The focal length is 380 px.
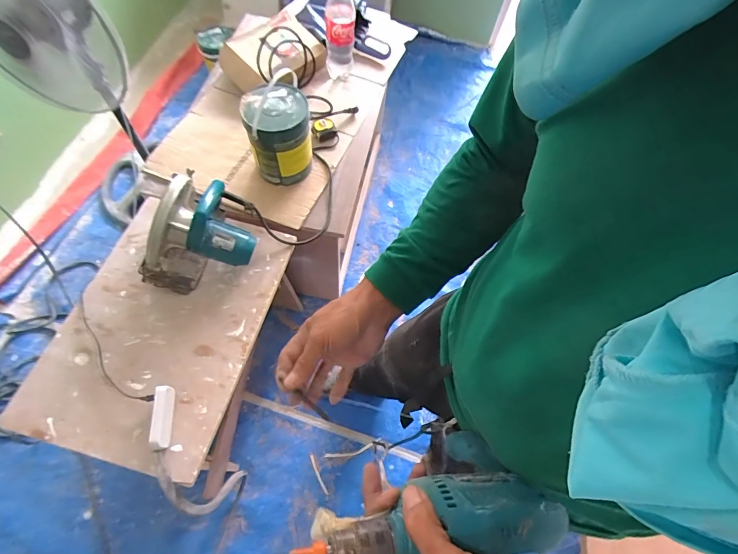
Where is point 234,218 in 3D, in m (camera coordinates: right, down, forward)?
(-0.367, -0.159, 1.048)

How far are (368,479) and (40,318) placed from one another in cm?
154.4

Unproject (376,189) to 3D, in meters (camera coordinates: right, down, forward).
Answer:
(0.036, -0.411, 1.796)

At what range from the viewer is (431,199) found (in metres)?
0.446

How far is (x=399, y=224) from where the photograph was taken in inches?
66.46

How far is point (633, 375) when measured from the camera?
132mm

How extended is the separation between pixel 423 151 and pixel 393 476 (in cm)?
146.8

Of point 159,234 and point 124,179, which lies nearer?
point 159,234

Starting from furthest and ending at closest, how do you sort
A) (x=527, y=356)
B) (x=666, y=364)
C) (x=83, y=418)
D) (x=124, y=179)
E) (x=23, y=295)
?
(x=124, y=179) → (x=23, y=295) → (x=83, y=418) → (x=527, y=356) → (x=666, y=364)

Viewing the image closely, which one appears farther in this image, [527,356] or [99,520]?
[99,520]

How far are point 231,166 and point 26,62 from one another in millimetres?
549

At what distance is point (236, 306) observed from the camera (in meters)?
0.927

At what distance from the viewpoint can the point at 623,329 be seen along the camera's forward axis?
0.562 ft

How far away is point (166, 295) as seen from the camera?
0.920m

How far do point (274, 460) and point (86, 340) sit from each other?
27.44 inches

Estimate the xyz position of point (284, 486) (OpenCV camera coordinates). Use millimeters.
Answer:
(-270, 671, 1230)

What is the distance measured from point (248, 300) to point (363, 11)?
118.2 centimetres

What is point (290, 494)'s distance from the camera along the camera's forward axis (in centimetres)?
121.9

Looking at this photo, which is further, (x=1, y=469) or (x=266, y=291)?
(x=1, y=469)

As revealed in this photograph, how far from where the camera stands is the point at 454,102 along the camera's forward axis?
207.5 cm

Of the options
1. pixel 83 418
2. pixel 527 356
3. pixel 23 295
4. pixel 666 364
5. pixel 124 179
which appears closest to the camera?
pixel 666 364

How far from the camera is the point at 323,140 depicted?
3.950 feet

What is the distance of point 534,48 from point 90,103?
4.744 feet
